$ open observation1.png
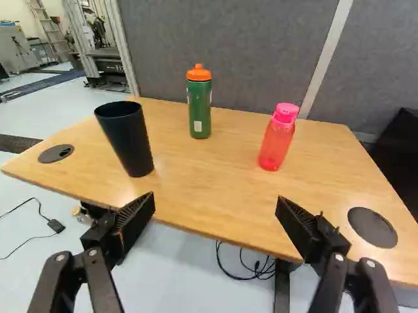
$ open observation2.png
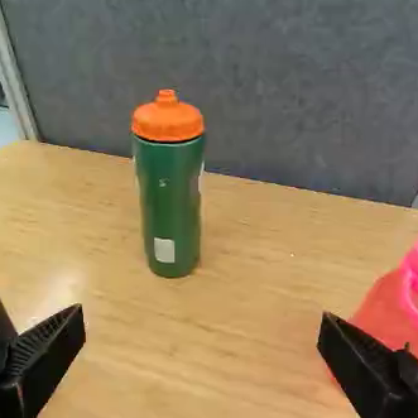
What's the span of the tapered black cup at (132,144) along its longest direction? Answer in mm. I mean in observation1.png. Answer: The true length of the tapered black cup at (132,144), not its pixel size, is 184 mm.
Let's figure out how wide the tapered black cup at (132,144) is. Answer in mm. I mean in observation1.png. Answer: The true width of the tapered black cup at (132,144) is 79 mm.
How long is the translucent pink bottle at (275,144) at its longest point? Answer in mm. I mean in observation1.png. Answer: The longest side of the translucent pink bottle at (275,144) is approximately 178 mm.
